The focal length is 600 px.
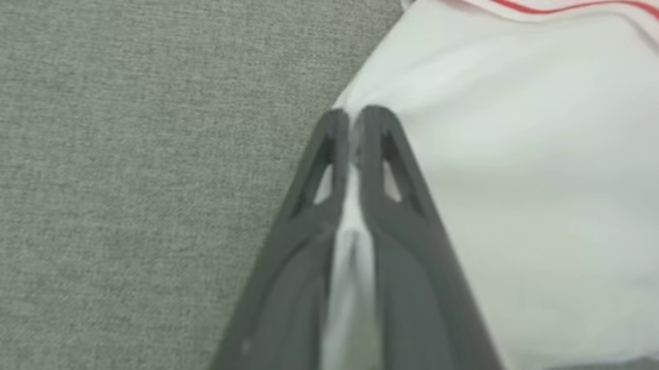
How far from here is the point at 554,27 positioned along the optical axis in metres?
0.148

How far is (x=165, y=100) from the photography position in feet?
0.556

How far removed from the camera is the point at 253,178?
6.43 inches

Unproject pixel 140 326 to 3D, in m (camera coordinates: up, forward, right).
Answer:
(-0.034, 0.147, -0.045)

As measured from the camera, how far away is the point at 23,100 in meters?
0.164

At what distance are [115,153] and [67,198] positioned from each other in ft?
0.055

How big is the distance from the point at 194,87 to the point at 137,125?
20 mm

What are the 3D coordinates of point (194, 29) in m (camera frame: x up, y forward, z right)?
(0.049, 0.180, -0.042)

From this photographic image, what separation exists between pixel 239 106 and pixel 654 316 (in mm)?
121

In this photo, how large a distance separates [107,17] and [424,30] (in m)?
0.098

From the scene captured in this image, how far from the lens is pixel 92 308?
147mm

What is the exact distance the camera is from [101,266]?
150 mm

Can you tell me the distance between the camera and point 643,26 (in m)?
0.140

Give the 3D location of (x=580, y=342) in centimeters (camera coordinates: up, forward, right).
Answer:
(-3.6, 13.7, 5.8)

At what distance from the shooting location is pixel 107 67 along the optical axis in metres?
0.171

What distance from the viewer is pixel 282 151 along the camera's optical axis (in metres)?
0.167

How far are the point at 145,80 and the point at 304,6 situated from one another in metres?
0.056

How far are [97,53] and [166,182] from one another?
0.048m
